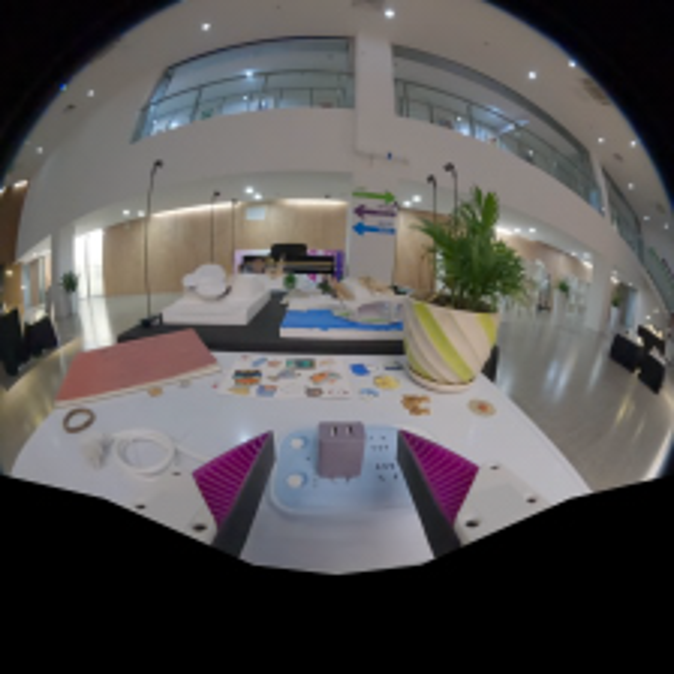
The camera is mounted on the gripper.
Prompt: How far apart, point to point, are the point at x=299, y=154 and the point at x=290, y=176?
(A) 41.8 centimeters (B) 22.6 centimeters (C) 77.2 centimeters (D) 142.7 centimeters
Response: (A)

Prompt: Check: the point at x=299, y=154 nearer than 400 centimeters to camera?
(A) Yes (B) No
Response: (A)

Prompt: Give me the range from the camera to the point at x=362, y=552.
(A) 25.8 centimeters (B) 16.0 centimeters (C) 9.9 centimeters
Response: (B)

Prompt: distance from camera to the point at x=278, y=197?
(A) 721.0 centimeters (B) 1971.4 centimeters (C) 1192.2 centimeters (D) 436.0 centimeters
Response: (D)

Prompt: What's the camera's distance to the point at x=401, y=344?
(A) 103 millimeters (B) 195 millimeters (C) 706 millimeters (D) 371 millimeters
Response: (C)

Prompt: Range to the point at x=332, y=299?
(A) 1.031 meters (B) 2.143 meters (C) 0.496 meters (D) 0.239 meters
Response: (A)

